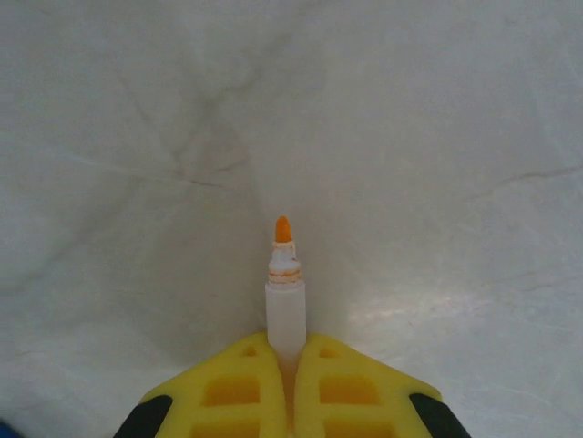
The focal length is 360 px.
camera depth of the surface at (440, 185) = 8.5cm.
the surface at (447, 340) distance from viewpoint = 9.9cm.
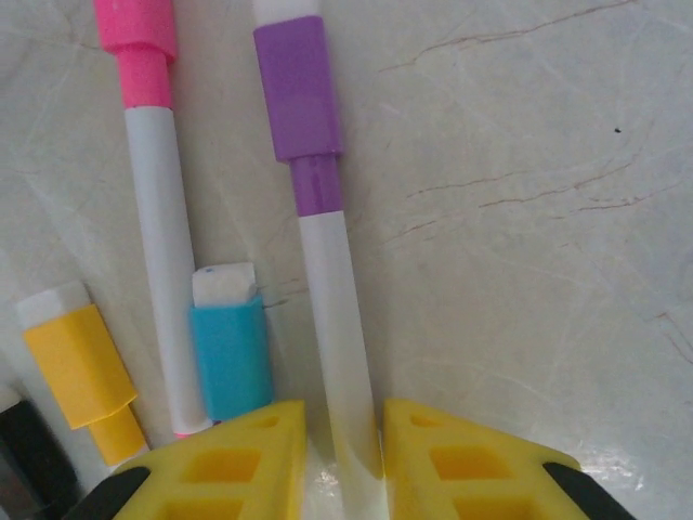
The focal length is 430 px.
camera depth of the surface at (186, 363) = 8.9cm.
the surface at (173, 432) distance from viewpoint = 10.0cm.
